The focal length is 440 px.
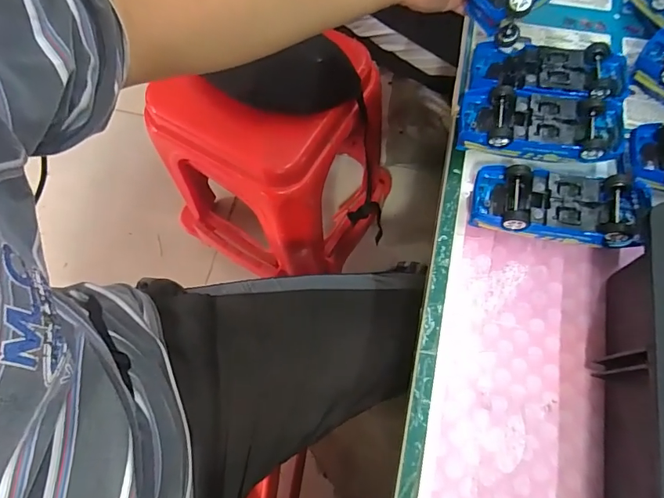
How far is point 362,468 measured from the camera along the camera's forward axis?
944mm

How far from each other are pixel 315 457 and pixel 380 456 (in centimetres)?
15.0

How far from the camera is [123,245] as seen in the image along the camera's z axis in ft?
3.821

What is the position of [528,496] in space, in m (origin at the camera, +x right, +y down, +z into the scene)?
(0.138, 0.173, 0.308)

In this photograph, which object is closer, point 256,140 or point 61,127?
point 61,127

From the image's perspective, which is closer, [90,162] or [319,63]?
[319,63]

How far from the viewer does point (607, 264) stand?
37.3 cm

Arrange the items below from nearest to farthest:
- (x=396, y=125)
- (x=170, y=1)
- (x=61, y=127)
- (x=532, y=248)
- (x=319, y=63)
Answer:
(x=61, y=127)
(x=170, y=1)
(x=532, y=248)
(x=319, y=63)
(x=396, y=125)

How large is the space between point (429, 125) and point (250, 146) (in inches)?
27.52

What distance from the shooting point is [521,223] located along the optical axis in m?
0.346

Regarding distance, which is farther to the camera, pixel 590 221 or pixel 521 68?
pixel 521 68

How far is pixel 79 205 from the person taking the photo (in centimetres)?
110.2

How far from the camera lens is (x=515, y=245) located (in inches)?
14.82

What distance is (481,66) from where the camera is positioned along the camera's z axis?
424mm

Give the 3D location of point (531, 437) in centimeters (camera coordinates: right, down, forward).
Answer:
(14.6, 13.8, 32.2)

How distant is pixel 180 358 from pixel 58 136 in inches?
8.83

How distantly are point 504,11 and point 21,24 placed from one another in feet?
1.119

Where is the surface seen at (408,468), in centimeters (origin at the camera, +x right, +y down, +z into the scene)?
(5.5, 15.9, 31.9)

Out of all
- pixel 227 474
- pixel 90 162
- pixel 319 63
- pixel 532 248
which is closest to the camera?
pixel 532 248

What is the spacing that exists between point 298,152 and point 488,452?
46.5 centimetres

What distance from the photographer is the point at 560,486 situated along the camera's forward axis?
0.312 m

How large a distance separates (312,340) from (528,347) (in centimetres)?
21.3

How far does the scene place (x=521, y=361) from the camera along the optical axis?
0.343 metres
